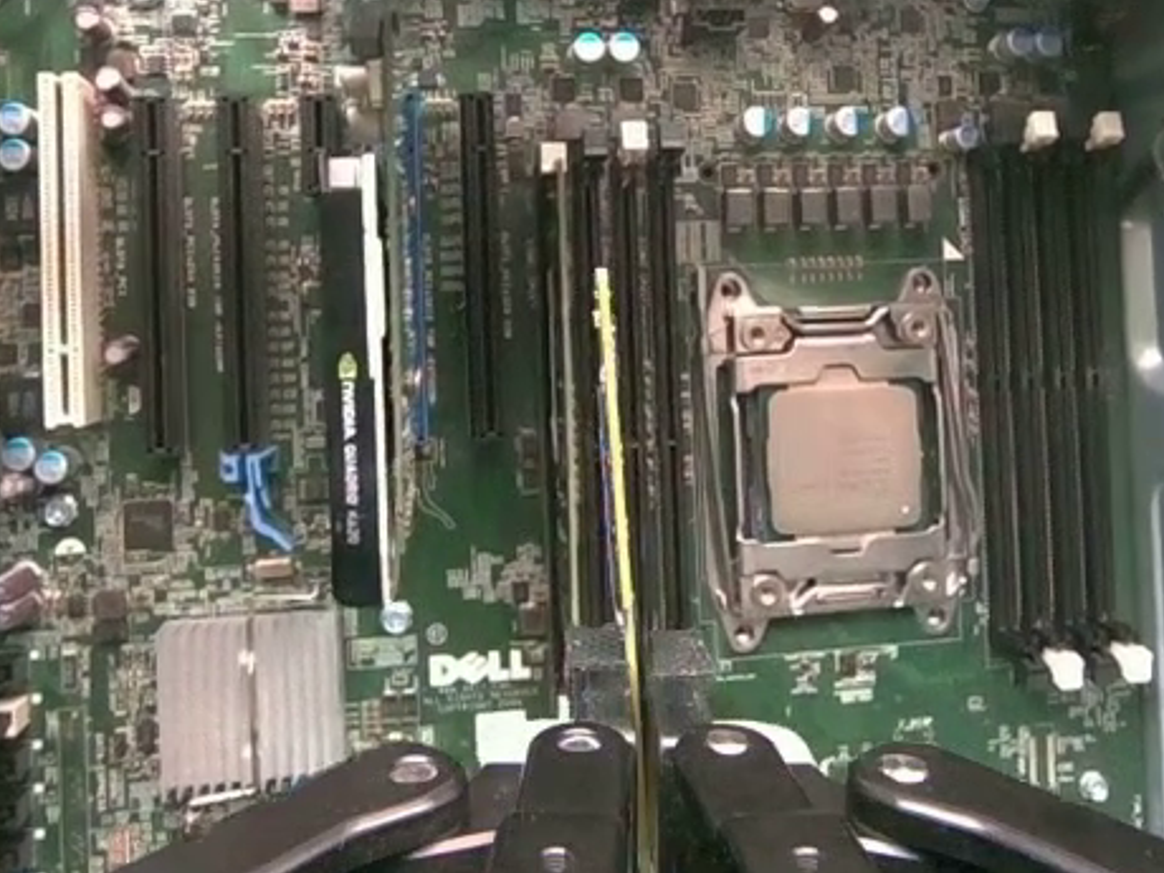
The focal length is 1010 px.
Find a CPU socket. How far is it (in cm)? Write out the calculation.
Position in the image: (841, 461)
Edges: (837, 307), (837, 613)
Size in pixels = 613 - 307 = 306 px
Physical size ≈ 8.4 cm
Distance from the camera = focal length * physical size / size in pixels = 1010 * 8.4 / 306 = 27.7 cm
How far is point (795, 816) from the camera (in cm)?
9.3
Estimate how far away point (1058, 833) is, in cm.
8.8
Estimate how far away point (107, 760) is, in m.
0.251
